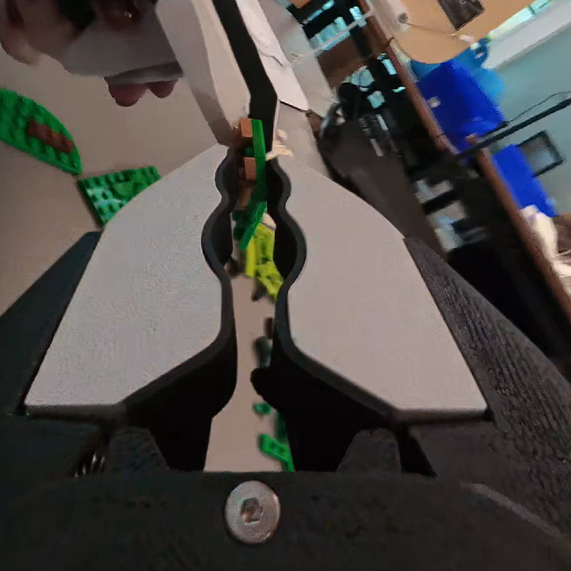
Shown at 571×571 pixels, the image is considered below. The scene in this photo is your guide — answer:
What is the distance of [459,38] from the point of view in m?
0.52

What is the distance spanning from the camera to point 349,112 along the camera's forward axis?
219.9cm

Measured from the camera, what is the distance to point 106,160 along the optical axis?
0.26 metres

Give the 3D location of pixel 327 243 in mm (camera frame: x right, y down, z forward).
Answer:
(8, -9, 94)

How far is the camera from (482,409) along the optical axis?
0.07m

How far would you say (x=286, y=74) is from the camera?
23.45 inches

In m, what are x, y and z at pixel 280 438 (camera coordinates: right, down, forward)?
(-0.004, 0.087, 0.304)

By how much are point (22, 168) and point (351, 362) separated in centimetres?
20.1

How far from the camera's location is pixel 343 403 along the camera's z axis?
73 mm

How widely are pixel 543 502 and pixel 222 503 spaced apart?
37 millimetres

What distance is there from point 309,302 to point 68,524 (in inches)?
1.78

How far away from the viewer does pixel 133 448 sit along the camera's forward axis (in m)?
0.06

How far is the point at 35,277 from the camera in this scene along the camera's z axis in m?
0.20

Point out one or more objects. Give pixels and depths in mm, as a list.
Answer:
- rounded green plate [13,124]: 207 mm
